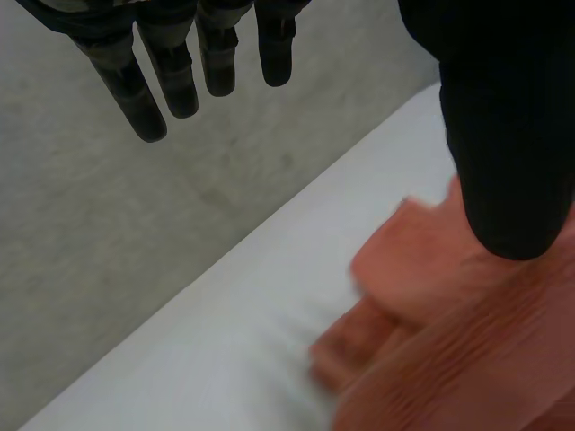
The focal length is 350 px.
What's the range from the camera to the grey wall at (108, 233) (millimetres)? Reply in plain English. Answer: The grey wall at (108, 233) lies at roughly 613 millimetres from the camera.
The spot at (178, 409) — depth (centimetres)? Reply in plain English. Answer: Looking through the camera, the spot at (178, 409) is about 34.3 centimetres away.
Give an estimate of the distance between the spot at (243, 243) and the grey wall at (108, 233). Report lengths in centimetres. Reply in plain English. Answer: Measured in 3D, the distance from the spot at (243, 243) to the grey wall at (108, 233) is 24.0 centimetres.
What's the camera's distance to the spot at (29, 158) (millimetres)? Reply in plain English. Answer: Looking through the camera, the spot at (29, 158) is about 562 millimetres away.
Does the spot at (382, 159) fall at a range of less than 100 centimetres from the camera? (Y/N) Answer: Y.
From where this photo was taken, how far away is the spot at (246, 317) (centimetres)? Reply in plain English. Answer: The distance between the lens and the spot at (246, 317) is 42.6 centimetres.
